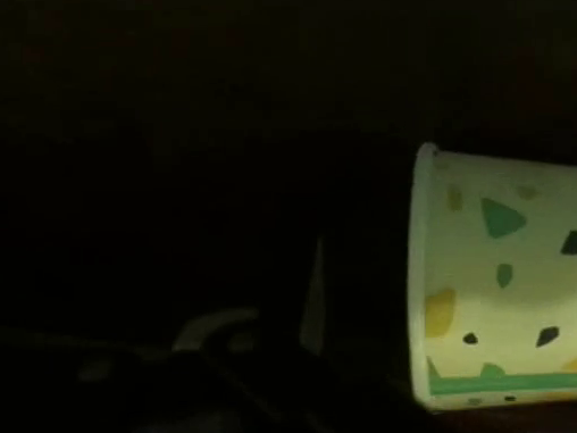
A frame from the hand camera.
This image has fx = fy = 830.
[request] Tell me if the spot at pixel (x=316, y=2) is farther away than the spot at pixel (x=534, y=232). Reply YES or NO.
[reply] YES
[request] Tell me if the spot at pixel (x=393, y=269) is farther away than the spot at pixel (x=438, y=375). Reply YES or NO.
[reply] YES
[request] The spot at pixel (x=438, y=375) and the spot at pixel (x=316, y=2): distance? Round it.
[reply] That's roughly 13 cm.
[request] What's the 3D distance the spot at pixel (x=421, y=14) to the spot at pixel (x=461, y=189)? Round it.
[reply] The distance is about 6 cm.
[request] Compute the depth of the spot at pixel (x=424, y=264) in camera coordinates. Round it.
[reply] Roughly 24 cm from the viewpoint.
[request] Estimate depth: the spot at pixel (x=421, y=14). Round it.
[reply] Estimated at 26 cm.
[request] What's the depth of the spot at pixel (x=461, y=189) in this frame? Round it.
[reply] Close to 25 cm.
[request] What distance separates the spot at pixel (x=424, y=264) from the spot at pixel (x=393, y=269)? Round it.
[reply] ~10 cm
